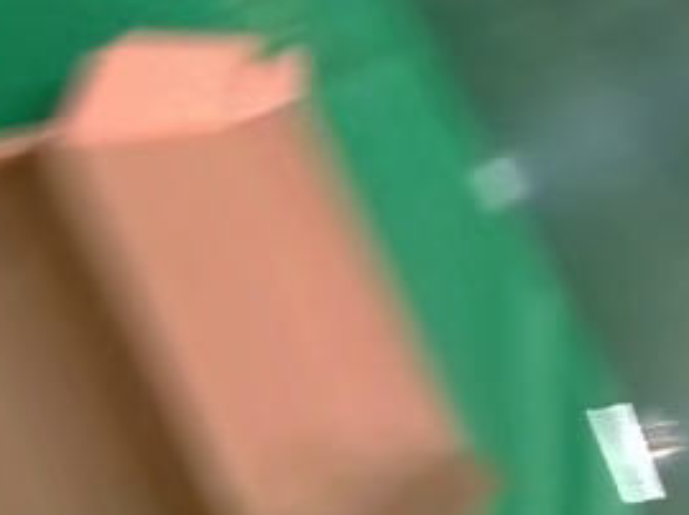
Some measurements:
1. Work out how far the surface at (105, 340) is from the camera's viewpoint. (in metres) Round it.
0.47 metres
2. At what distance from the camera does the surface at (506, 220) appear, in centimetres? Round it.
76 centimetres
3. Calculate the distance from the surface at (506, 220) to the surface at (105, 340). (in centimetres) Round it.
38 centimetres
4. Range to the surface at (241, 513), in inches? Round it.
19 inches
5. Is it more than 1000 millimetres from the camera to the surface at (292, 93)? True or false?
False
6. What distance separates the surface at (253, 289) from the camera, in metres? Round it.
0.54 metres
